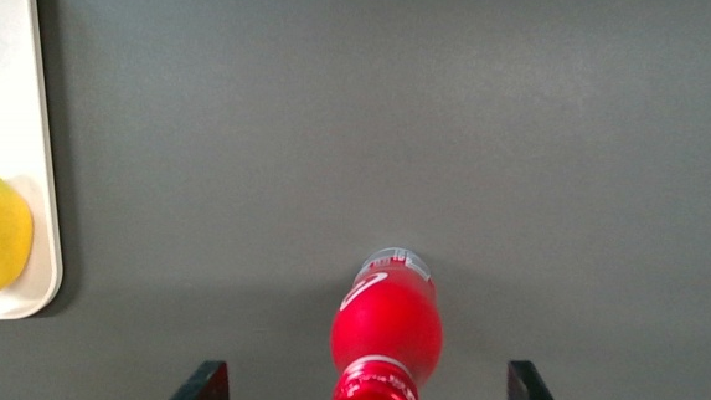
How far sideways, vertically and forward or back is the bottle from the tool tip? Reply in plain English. 0.7 cm right, 0.4 cm up and 2.9 cm forward in the gripper frame.
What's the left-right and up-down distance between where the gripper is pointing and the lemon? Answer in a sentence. Move 23.3 cm left and 2.8 cm up.
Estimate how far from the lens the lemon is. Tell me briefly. Roughly 29.9 cm from the viewpoint.
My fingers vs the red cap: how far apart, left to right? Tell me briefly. 0.5 cm right.
